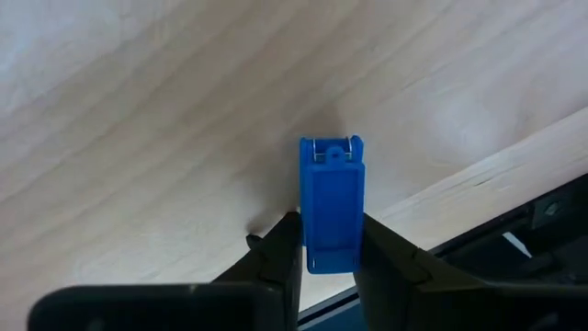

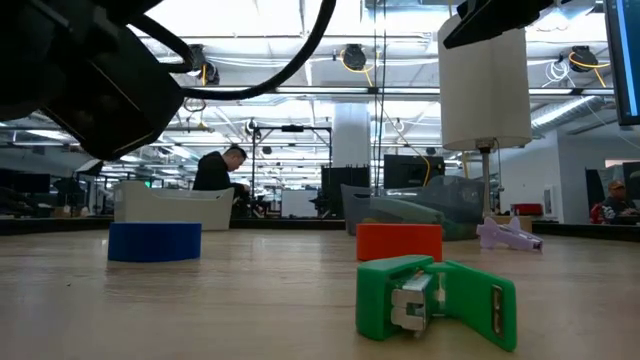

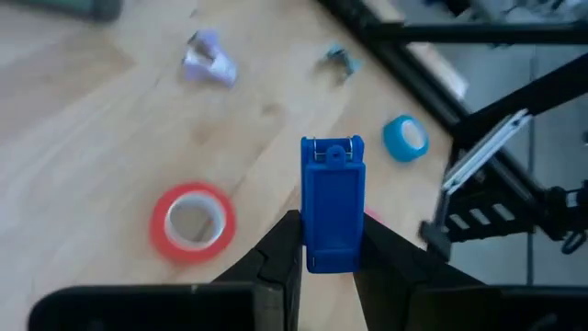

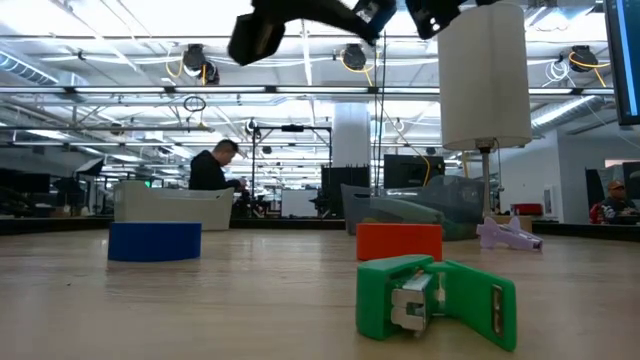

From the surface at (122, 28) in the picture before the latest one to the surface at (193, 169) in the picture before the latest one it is 0.150 meters.
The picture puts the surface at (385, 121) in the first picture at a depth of 0.088 meters.
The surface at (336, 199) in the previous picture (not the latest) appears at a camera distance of 0.085 meters.
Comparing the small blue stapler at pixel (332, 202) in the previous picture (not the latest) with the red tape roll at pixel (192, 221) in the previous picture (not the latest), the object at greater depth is the red tape roll.
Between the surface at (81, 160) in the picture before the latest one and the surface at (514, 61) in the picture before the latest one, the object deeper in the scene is the surface at (514, 61) in the picture before the latest one.
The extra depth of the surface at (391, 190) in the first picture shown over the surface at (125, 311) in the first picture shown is 0.069 meters.
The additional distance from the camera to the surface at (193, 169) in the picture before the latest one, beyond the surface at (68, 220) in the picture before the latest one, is 0.056 meters.
